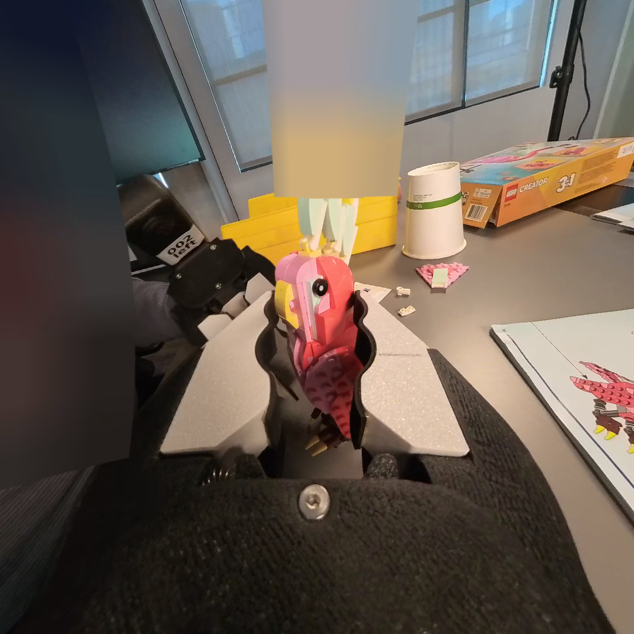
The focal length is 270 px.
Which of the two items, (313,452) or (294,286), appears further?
(313,452)

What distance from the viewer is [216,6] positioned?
83.22 inches

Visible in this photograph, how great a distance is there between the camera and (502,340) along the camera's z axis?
22.3 centimetres

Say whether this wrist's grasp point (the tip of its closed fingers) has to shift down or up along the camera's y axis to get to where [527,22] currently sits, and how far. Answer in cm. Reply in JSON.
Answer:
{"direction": "up", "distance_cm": 252.3}

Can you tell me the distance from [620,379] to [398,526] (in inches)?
8.98

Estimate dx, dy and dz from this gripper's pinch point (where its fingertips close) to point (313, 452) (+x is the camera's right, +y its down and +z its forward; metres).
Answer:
(-0.002, 0.107, 0.029)

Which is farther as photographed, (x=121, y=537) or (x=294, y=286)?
(x=294, y=286)

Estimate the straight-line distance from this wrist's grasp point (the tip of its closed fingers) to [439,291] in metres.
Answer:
0.214

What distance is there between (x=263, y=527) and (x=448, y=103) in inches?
137.80

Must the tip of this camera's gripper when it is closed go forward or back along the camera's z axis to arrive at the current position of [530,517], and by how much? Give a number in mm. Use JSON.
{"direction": "back", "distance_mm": 102}

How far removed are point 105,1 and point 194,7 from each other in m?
1.652

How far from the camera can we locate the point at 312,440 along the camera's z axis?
0.183 m

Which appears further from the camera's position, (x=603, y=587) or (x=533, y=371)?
(x=533, y=371)

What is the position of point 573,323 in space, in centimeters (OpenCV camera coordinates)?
(21.6, 0.5, 22.4)

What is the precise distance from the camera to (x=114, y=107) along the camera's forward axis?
1.199 meters

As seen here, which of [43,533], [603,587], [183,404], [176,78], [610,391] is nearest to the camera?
[183,404]

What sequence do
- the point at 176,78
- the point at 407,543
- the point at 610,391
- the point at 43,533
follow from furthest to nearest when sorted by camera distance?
the point at 176,78 → the point at 43,533 → the point at 610,391 → the point at 407,543

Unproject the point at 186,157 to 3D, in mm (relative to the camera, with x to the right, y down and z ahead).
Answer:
(-656, -799, 1334)

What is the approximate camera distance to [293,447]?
0.644ft

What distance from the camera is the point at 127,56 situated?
3.650 ft

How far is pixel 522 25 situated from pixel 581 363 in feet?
12.038

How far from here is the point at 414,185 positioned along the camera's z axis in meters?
0.347

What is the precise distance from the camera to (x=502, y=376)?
202mm

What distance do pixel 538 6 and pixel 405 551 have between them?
3.914 meters

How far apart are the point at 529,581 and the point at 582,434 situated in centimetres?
17.0

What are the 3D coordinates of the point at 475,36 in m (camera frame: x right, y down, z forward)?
(1.380, -2.442, 2.319)

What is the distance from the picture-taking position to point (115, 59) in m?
1.113
